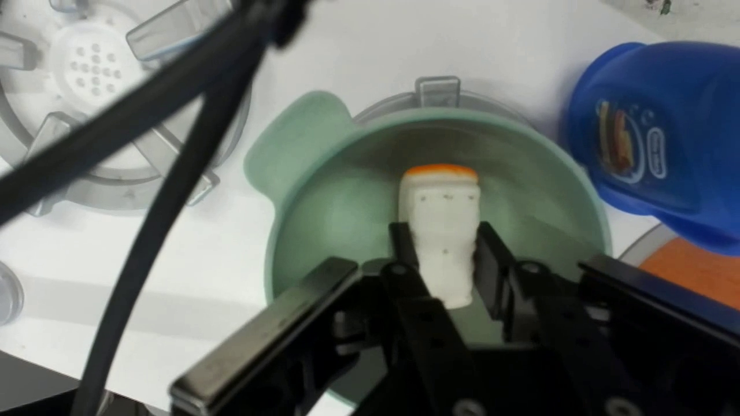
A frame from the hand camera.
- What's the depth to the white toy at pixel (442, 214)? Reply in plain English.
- The white toy at pixel (442, 214) sits 6.2 in from the camera.
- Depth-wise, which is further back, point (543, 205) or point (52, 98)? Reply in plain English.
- Between point (543, 205) and point (52, 98), the greater distance from the camera belongs to point (52, 98).
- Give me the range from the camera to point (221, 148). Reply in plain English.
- The camera is separated from point (221, 148) by 7.8 in.
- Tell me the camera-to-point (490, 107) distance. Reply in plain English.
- Point (490, 107) is at a depth of 7.8 in.
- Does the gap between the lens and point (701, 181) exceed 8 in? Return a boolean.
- false
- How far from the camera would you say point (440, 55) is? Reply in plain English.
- Along the camera's viewing axis, point (440, 55) is 7.7 in out.
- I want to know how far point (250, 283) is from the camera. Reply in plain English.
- Point (250, 283) appears at a camera distance of 9.0 in.
